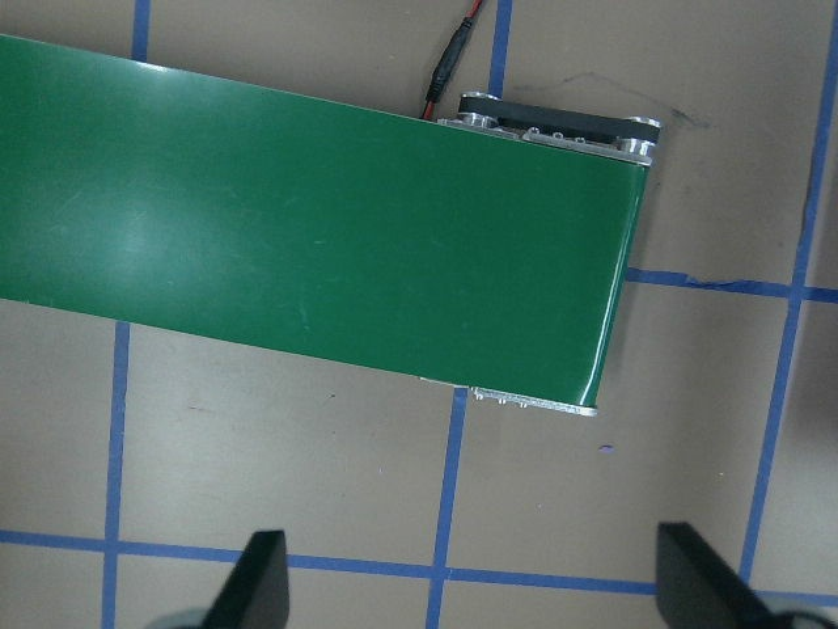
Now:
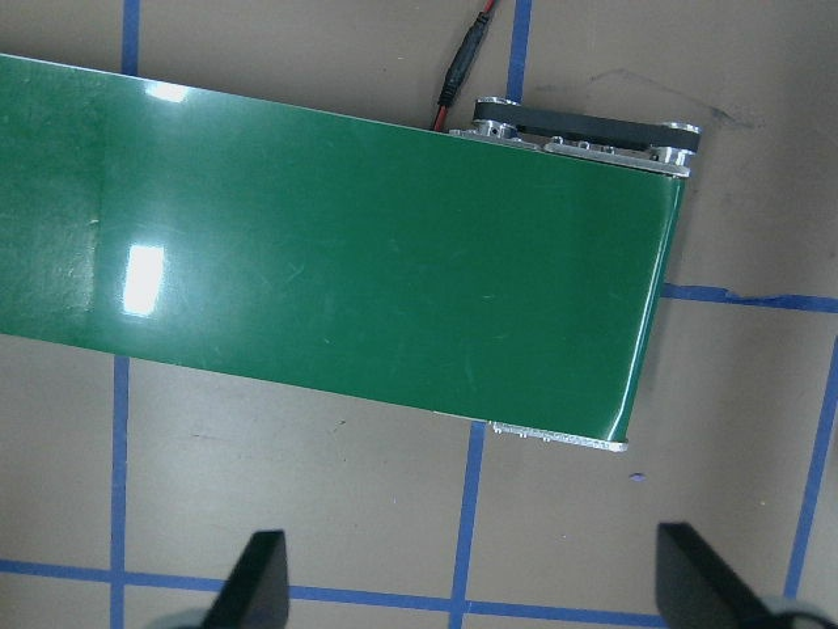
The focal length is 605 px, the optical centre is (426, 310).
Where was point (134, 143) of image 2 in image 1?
[146, 124]
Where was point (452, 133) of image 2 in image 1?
[439, 121]
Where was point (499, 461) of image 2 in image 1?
[479, 434]
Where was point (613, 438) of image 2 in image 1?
[584, 402]
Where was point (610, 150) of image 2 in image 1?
[581, 140]
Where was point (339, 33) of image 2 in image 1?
[336, 32]
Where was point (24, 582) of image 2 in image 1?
[18, 552]
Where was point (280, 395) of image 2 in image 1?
[274, 369]
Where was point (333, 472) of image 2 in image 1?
[322, 443]
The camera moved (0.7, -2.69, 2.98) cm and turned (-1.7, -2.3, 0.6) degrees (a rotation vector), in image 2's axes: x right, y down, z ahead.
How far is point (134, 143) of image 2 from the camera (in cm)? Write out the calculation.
Same point in image 1: (146, 124)
Lens distortion: small
Without the rotation = (146, 124) rotated by (1.7, 2.3, -0.6) degrees = (170, 110)
Parallax in x = 170 - 134 = 36 px
Pixels from centre = 170 - 426 = -256 px
Depth = (focal length * move right - pixels from centre * move ahead) / parallax = (605 * 0.7 - (-256) * 2.98) / 36 = (423.5 - (-762.88)) / 36 = 1186.38 / 36 = 33.0 cm
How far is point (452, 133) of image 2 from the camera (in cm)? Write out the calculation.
Same point in image 1: (439, 121)
Lens distortion: small
Without the rotation = (439, 121) rotated by (1.7, 2.3, -0.6) degrees = (461, 101)
Parallax in y = 101 - 133 = -32 px
Pixels from centre = 101 - 310 = -209 px
Depth = (focal length * move down - pixels from centre * move ahead) / parallax = (605 * (-2.69) - (-209) * 2.98) / (-32) = (-1627.45 - (-622.82)) / (-32) = -1004.63 / (-32) = 31.4 cm
